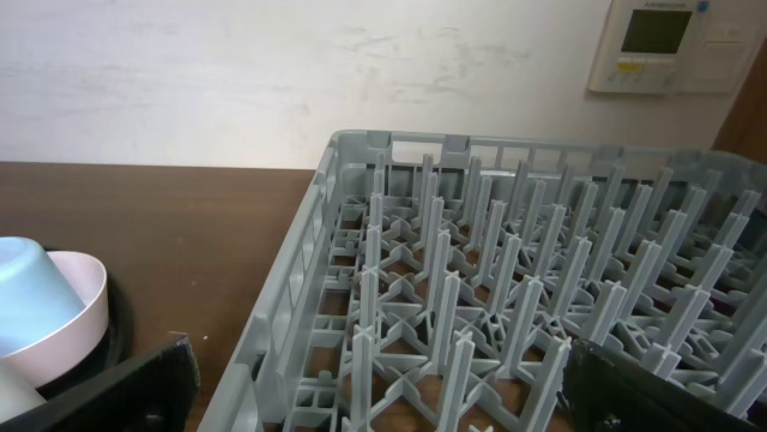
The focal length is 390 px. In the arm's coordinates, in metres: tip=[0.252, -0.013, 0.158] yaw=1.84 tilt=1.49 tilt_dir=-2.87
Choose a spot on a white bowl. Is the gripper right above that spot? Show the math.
White bowl: at (43, 360)
Going straight down, the gripper lands: below the image
Offset right in the image: about -0.223 m
Offset up in the image: about 0.110 m
Image right, in the arm's axes = (cos(yaw), sin(yaw)) = (cos(1.84), sin(1.84)) = (-0.266, 0.964)
Image up, in the arm's axes = (-sin(yaw), cos(yaw)) = (-0.964, -0.266)
Move = offset right * image right + offset up * image up = -0.223 * (-0.266, 0.964) + 0.110 * (-0.964, -0.266) = (-0.047, -0.244) m
Goal = tip + move = (0.252, -0.013) + (-0.047, -0.244) = (0.205, -0.257) m
Length of the move = sqrt((-0.047)^2 + (-0.244)^2) = 0.248 m
Lined up (within 0.02 m)? 0.248 >= 0.02, so no
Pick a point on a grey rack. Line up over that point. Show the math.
Grey rack: at (515, 205)
Going straight down, the gripper lands: below the image
Offset right in the image: about 0.163 m
Offset up in the image: about 0.346 m
Image right, in the arm's axes = (cos(yaw), sin(yaw)) = (cos(1.84), sin(1.84)) = (-0.266, 0.964)
Image up, in the arm's axes = (-sin(yaw), cos(yaw)) = (-0.964, -0.266)
Move = offset right * image right + offset up * image up = 0.163 * (-0.266, 0.964) + 0.346 * (-0.964, -0.266) = (-0.377, 0.065) m
Goal = tip + move = (0.252, -0.013) + (-0.377, 0.065) = (-0.125, 0.052) m
Length of the move = sqrt((-0.377)^2 + 0.065^2) = 0.383 m
Already lined up (within 0.02 m)? 0.383 >= 0.02, so no
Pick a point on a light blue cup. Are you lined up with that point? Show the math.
Light blue cup: at (41, 304)
Going straight down, the gripper lands: below the image
Offset right in the image: about -0.228 m
Offset up in the image: about 0.130 m
Image right, in the arm's axes = (cos(yaw), sin(yaw)) = (cos(1.84), sin(1.84)) = (-0.266, 0.964)
Image up, in the arm's axes = (-sin(yaw), cos(yaw)) = (-0.964, -0.266)
Move = offset right * image right + offset up * image up = -0.228 * (-0.266, 0.964) + 0.130 * (-0.964, -0.266) = (-0.065, -0.254) m
Goal = tip + move = (0.252, -0.013) + (-0.065, -0.254) = (0.187, -0.267) m
Length of the move = sqrt((-0.065)^2 + (-0.254)^2) = 0.262 m
Lined up (within 0.02 m)? 0.262 >= 0.02, so no
